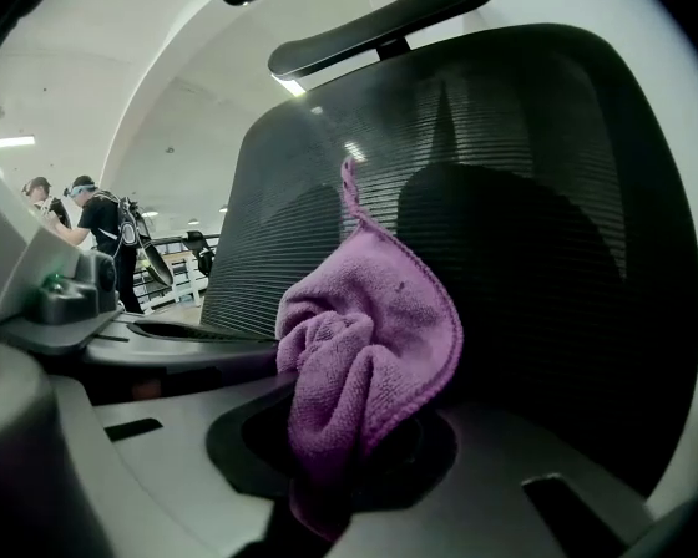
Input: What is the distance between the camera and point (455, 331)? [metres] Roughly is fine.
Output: Roughly 0.08 metres.
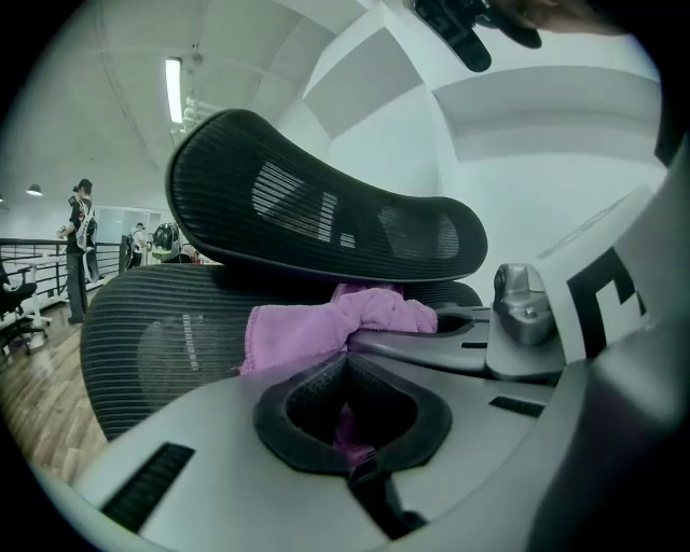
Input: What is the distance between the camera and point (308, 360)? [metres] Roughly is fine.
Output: Roughly 0.09 metres.
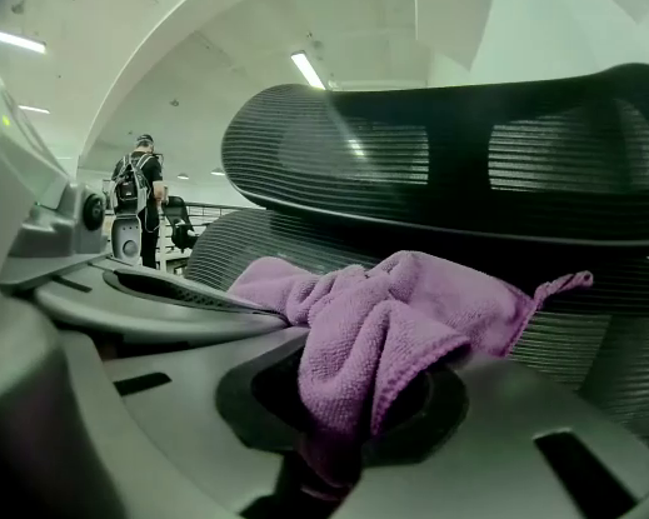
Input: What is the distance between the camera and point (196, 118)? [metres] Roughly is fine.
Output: Roughly 3.03 metres.
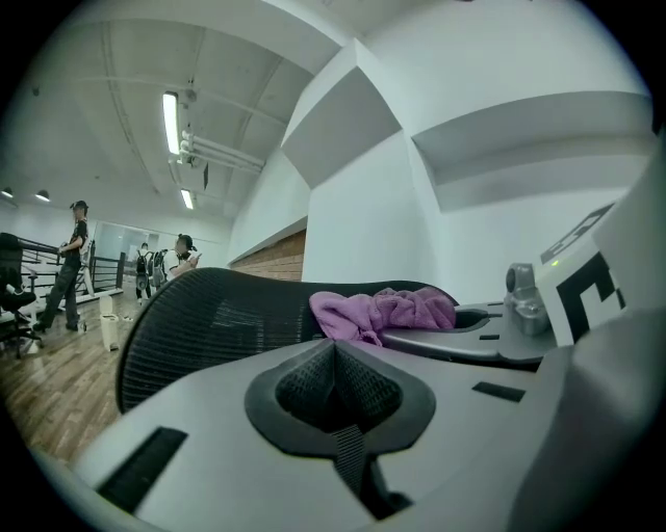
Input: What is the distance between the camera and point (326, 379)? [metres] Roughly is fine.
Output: Roughly 0.09 metres.
